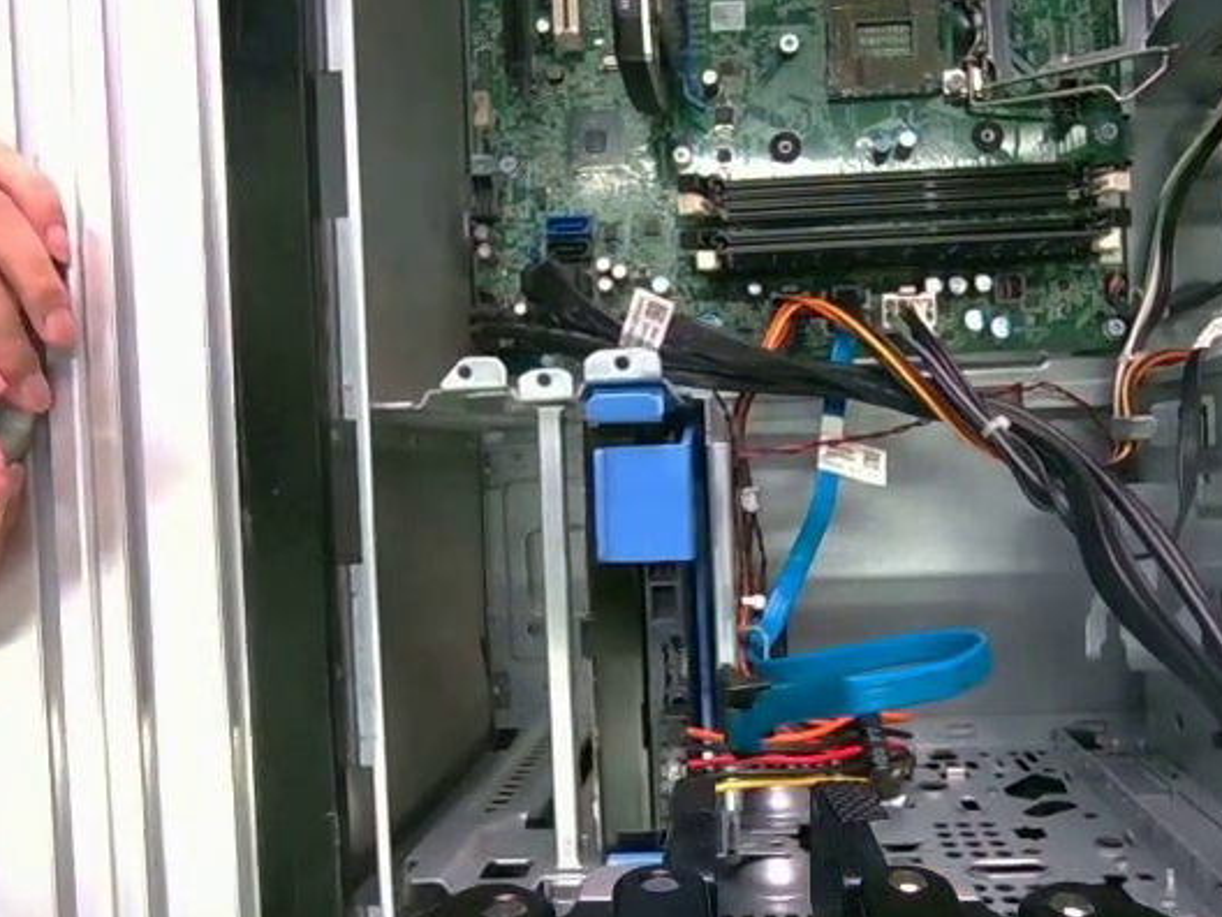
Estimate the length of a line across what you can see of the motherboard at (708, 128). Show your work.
Actual size ≈ 24.7 cm
Edges: (470, 128), (1128, 128)
Size in pixels = 1128 - 470 = 658 px
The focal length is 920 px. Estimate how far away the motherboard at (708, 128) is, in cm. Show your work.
Depth = focal length × actual size / size in pixels = 920 × 24.7 / 658 = 34.5 cm
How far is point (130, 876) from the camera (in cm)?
38.3
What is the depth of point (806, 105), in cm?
34.6
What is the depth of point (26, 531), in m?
0.386
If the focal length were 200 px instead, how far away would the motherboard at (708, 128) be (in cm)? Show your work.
Depth = focal length × actual size / size in pixels = 200 × 24.7 / 658 = 7.5 cm
